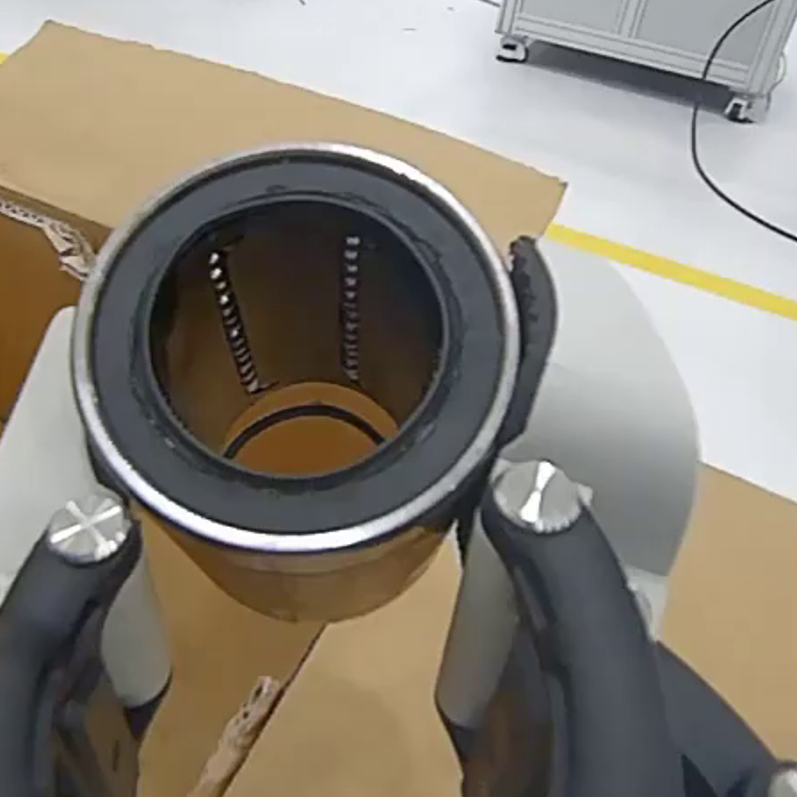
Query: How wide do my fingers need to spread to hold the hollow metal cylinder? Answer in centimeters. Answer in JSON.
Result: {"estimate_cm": 4.8}
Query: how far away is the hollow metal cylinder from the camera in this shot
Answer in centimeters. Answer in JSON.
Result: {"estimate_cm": 12.2}
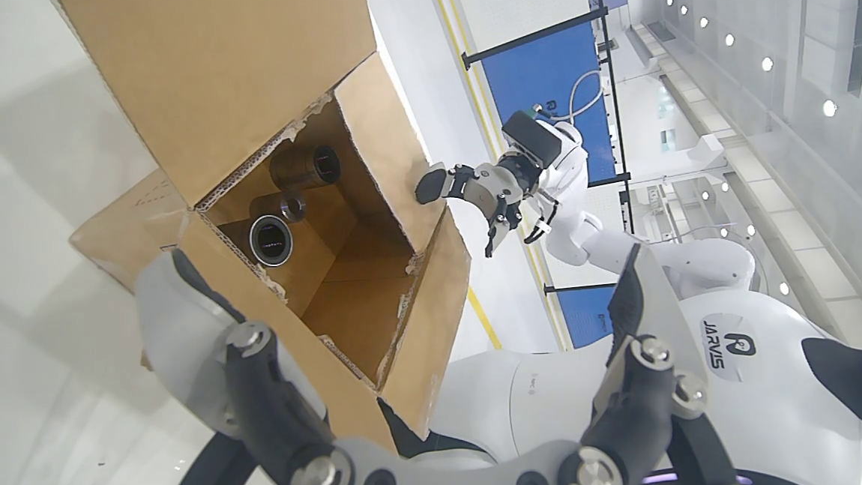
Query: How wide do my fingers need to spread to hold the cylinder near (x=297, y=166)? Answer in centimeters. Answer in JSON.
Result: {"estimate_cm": 4.9}
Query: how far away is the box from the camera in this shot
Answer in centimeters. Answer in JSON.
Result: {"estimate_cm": 21.8}
